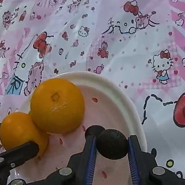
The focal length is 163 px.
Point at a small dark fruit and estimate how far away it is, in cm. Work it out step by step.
Position in the image: (92, 131)
Edge pixels: (84, 135), (102, 126)
Size in the image = √((102 − 84)² + (135 − 126)²) = 20 px
True size ≈ 2.1 cm
Depth = focal length × true size / size in the image = 163 × 2.1 / 20 = 17.1 cm
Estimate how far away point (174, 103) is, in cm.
14.4
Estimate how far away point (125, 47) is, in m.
0.196
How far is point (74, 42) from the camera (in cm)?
22.3
